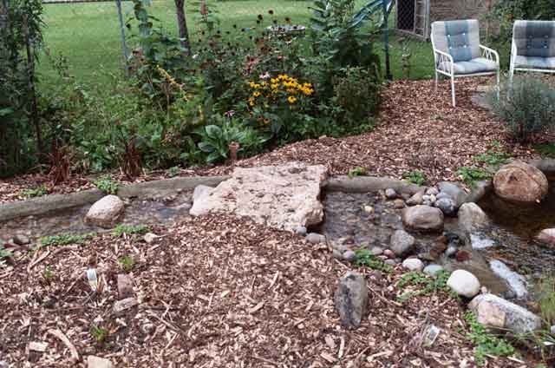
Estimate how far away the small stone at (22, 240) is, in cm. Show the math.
Endpoints: (13, 239), (30, 239)
Actual span ≈ 11.2 cm
Span in pixels = 30 - 13 = 17 px
Focal length ≈ 540 px
Distance from the camera = focal length · actual span / span in pixels = 540 · 11.2 / 17 = 355.8 cm
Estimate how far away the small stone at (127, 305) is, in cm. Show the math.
Endpoints: (112, 310), (137, 299)
Actual span ≈ 13.5 cm
Span in pixels = √((137 - 112)² + (310 - 299)²) = 27 px
Distance from the camera = focal length · actual span / span in pixels = 540 · 13.5 / 27 = 270.0 cm
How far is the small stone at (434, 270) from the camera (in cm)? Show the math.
Endpoints: (423, 269), (443, 269)
Actual span ≈ 11.6 cm
Span in pixels = 443 - 423 = 20 px
Distance from the camera = focal length · actual span / span in pixels = 540 · 11.6 / 20 = 313.2 cm
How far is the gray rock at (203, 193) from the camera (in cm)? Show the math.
Endpoints: (191, 198), (213, 187)
Actual span ≈ 18.3 cm
Span in pixels = √((213 - 191)² + (198 - 187)²) = 25 px
Distance from the camera = focal length · actual span / span in pixels = 540 · 18.3 / 25 = 395.3 cm
